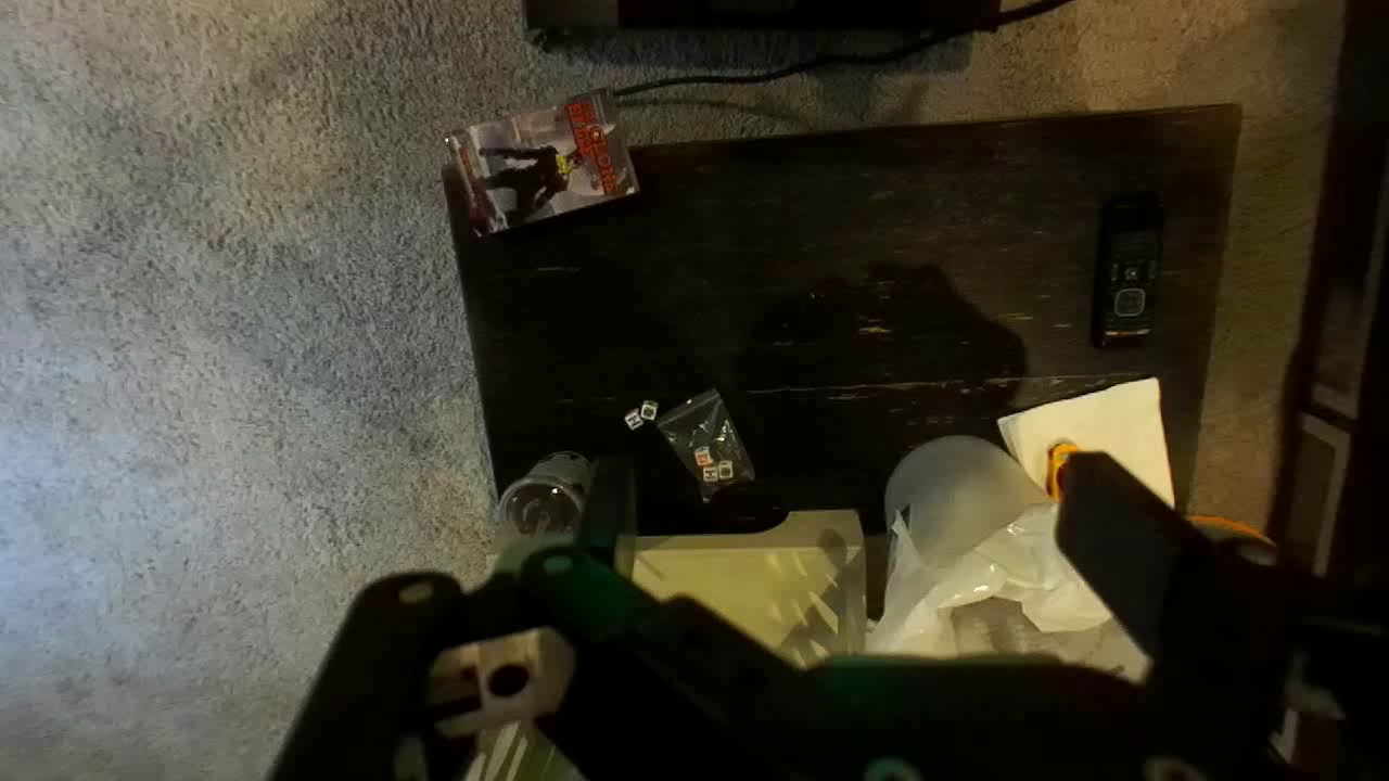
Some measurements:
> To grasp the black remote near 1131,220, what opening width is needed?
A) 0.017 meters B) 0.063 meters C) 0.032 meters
B
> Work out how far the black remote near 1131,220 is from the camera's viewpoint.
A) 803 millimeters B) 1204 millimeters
A
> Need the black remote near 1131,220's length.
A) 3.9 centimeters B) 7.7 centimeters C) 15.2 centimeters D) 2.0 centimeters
C
